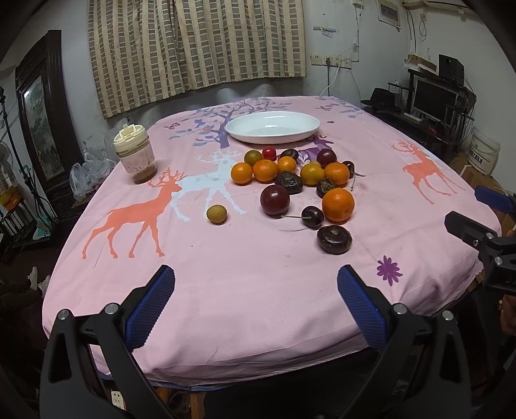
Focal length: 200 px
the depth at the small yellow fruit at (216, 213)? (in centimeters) The depth is 26.8 centimeters.
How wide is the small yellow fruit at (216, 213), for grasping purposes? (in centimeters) Looks like 3.0 centimeters.
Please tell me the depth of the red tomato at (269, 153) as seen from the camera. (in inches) Roughly 15.4 inches.
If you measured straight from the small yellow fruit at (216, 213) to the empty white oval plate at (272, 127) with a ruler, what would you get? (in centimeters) About 38.9 centimeters apart.
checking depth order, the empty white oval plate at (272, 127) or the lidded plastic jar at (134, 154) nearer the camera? The lidded plastic jar is the nearer one.
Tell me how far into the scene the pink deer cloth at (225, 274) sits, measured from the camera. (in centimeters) Depth: 21.4 centimeters.
